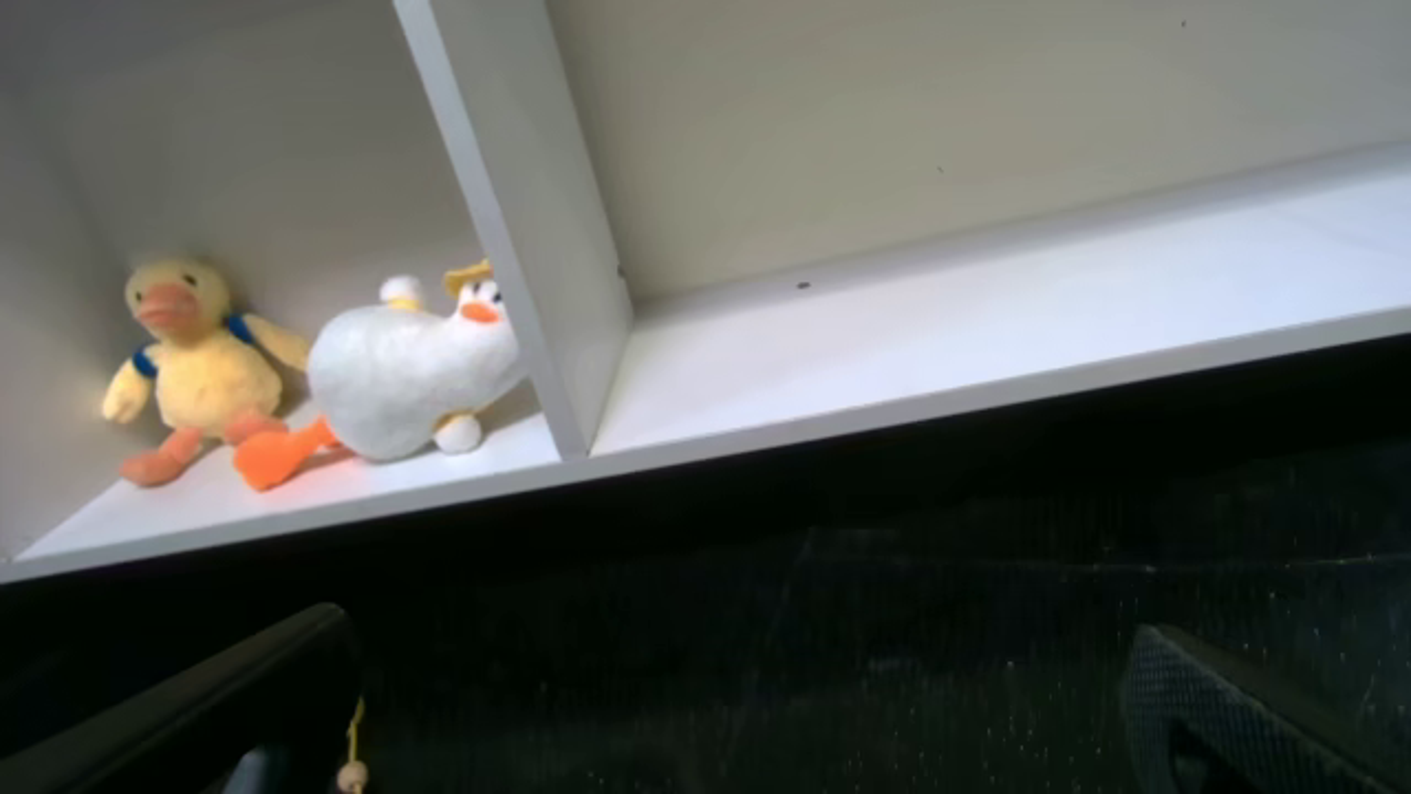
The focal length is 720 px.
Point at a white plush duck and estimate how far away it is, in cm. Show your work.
Pixel: (397, 380)
Edges: (360, 308), (387, 460)
Apparent span = √((387 − 360)² + (460 − 308)²) = 154 px
Physical span ≈ 7.5 cm
Depth = focal length × physical span ÷ apparent span = 720 × 7.5 ÷ 154 = 35.1 cm
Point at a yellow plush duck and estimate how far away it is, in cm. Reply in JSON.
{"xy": [195, 360], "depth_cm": 41.9}
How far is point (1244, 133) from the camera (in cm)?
45.6
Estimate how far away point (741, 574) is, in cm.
36.3
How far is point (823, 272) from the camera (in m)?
0.471
